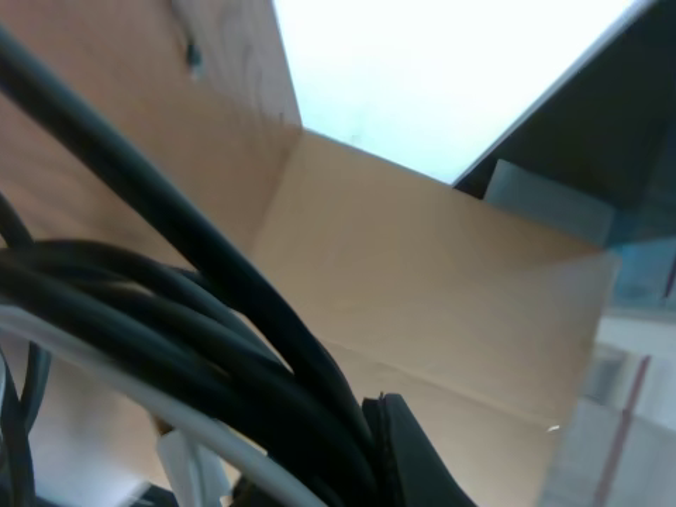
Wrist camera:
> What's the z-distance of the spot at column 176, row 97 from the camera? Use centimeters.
~44.1 cm
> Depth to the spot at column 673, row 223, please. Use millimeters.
~2742 mm
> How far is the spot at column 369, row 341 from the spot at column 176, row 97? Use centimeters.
~68.4 cm
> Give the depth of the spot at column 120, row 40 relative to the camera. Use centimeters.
~33.3 cm
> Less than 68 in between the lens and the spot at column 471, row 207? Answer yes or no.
Yes
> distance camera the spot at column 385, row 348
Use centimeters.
~99.0 cm
